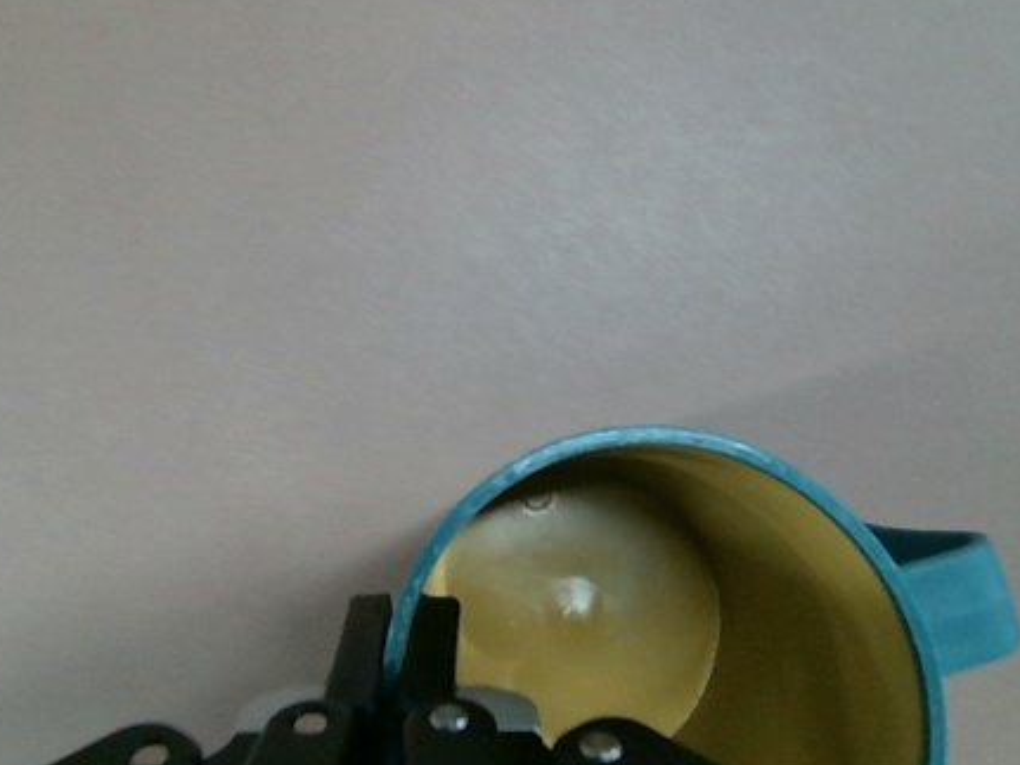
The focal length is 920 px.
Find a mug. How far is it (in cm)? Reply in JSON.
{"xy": [659, 576], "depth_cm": 22.3}
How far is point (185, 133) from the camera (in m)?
0.26
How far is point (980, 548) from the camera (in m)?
0.18
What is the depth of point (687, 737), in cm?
21.0
